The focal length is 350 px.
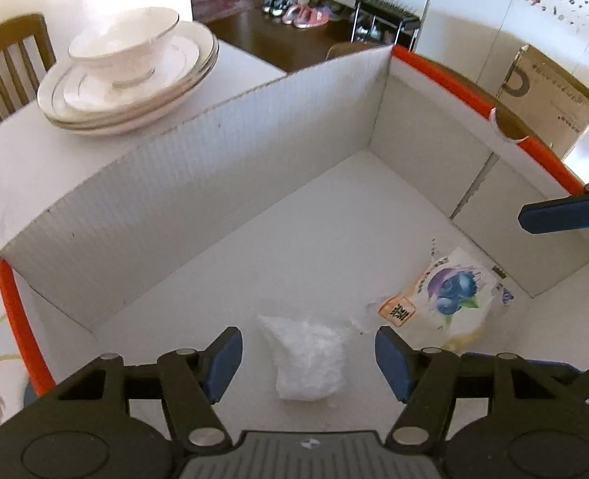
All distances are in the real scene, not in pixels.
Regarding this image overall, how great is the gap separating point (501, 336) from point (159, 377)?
234 millimetres

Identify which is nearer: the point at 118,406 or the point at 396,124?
the point at 118,406

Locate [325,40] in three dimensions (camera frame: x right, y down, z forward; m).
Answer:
(0.177, -1.235, 1.906)

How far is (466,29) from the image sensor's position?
1360 millimetres

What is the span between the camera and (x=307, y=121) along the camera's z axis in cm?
22.3

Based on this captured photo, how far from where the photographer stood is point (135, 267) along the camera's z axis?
19.9 centimetres

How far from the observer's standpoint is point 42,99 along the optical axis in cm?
26.9

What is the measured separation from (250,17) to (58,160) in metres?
2.305

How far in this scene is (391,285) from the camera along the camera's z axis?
9.33 inches

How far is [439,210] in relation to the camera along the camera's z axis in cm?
27.4

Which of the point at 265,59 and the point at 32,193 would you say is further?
the point at 265,59

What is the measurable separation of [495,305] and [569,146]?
1519mm

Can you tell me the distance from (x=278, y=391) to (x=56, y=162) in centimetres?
30.8

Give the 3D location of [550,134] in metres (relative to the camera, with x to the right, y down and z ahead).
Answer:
(1.130, -0.482, 1.191)

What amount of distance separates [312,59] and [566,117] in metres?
1.353

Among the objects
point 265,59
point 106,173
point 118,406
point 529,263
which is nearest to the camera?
point 118,406

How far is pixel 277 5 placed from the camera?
2.042 metres

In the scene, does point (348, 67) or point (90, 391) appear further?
point (348, 67)

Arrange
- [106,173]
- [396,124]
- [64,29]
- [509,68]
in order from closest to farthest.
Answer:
[106,173] < [396,124] < [64,29] < [509,68]

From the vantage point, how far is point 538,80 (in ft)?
3.606

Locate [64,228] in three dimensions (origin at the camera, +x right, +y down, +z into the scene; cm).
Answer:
(-11.1, -0.6, 14.2)

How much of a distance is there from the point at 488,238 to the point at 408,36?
1846 millimetres

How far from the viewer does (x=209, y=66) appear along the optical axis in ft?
1.011
